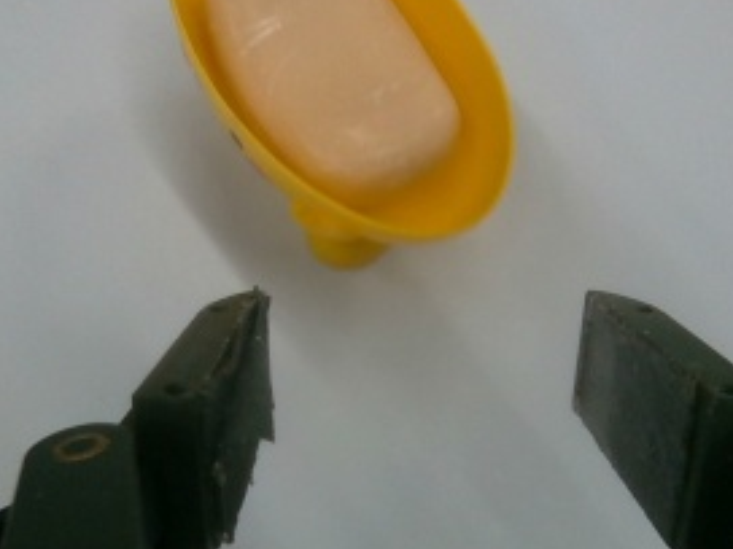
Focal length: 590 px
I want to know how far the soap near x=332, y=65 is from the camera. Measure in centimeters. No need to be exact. 17 cm
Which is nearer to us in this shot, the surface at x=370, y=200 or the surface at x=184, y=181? the surface at x=370, y=200
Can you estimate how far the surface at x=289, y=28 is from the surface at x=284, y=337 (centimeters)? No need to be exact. 9 cm
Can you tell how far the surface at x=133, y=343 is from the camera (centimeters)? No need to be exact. 18 cm
